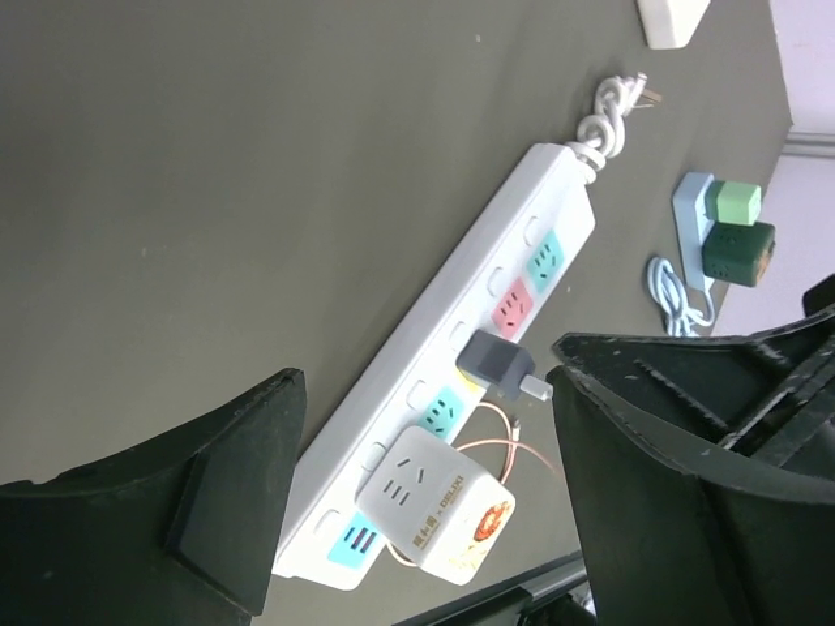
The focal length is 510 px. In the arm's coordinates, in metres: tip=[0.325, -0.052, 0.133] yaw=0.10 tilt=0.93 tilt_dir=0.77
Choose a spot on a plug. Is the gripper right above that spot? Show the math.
Plug: pixel (491, 359)
Spot straight below the gripper: (241, 295)
Offset right in the picture ≈ 0.118 m
Offset up in the picture ≈ -0.056 m
Picture right, in the arm's axes = (cos(yaw), sin(yaw)) = (cos(0.10), sin(0.10)) = (0.995, 0.100)
Picture up, in the arm's axes = (-sin(yaw), cos(yaw)) = (-0.100, 0.995)
Move = offset right · picture right + offset up · picture up = 0.118 · (0.995, 0.100) + (-0.056) · (-0.100, 0.995) = (0.123, -0.044) m
Target = tip + move = (0.325, -0.052) + (0.123, -0.044) = (0.448, -0.096) m
Length of the move = √(0.123² + (-0.044)²) = 0.131 m
Lined up (within 0.02 m)? 0.131 ≥ 0.02, so no
